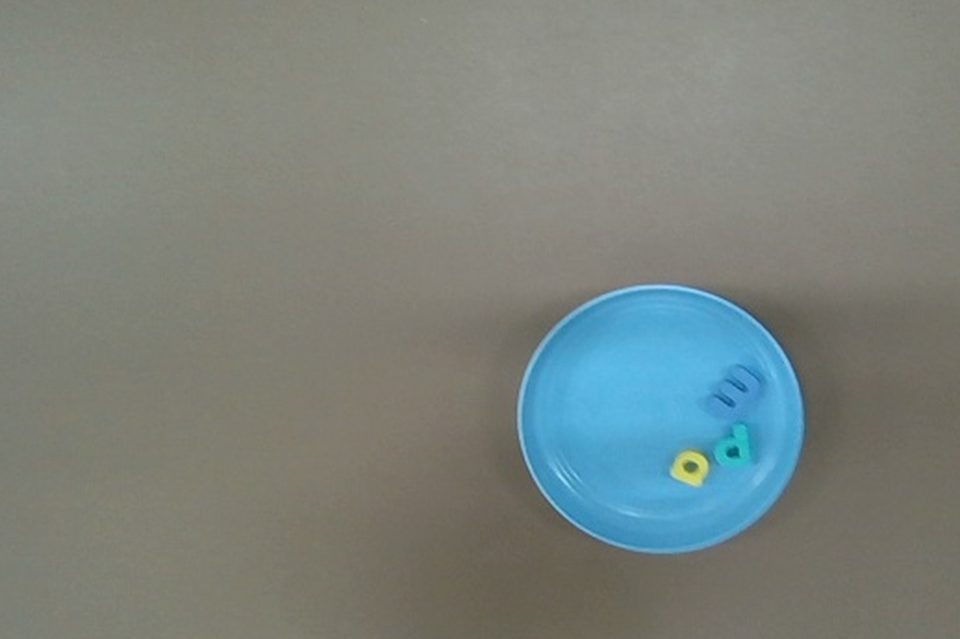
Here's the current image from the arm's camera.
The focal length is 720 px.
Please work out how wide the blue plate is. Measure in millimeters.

195

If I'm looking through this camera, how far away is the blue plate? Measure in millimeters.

512

